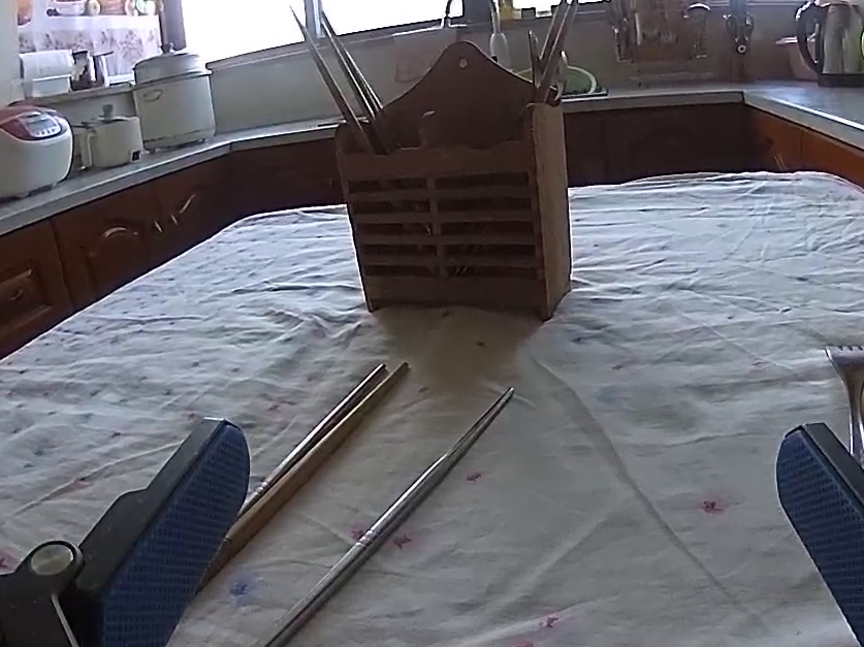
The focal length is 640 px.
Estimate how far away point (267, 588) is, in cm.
19.2
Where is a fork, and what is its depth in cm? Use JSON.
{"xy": [854, 362], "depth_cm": 28.0}
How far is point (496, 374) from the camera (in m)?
0.345
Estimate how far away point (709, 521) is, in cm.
20.9
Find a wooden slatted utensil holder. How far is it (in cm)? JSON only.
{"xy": [464, 214], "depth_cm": 41.5}
